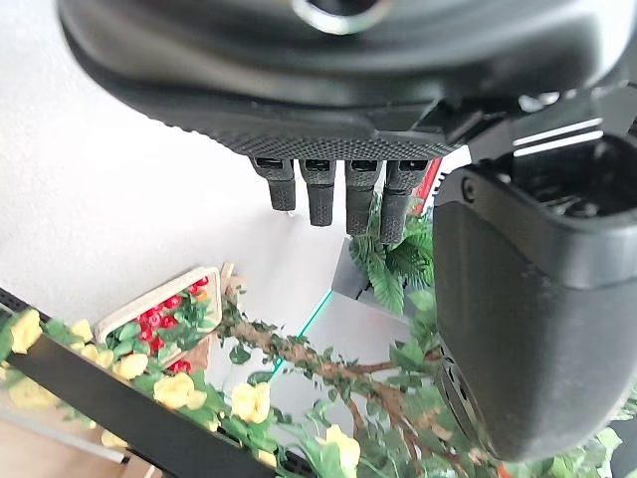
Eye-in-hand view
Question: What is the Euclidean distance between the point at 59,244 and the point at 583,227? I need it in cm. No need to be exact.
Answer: roughly 100 centimeters

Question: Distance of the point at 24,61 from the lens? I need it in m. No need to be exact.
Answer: Roughly 0.56 meters.

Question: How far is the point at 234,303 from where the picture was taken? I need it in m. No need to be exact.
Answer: It's about 1.49 meters away.

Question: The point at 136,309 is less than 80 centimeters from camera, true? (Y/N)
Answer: N

